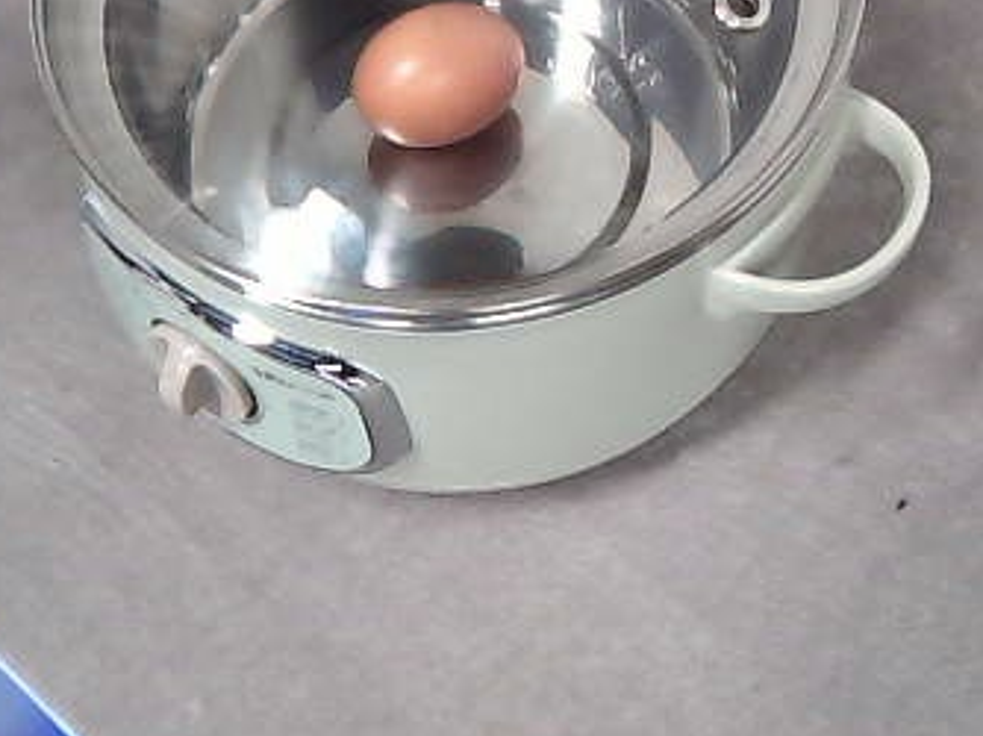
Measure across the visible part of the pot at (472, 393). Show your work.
Actual span ≈ 23.5 cm
Edge pixels: (80, 172), (931, 172)
Span in the image = 931 − 80 = 851 px
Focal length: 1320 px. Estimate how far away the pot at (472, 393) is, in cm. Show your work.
Depth = focal length × actual span / span in the image = 1320 × 23.5 / 851 = 36.5 cm
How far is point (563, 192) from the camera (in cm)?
46.2
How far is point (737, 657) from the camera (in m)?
0.45
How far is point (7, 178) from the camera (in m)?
0.54
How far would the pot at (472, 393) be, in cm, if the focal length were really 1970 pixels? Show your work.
Depth = focal length × actual span / span in the image = 1970 × 23.5 / 851 = 54.4 cm
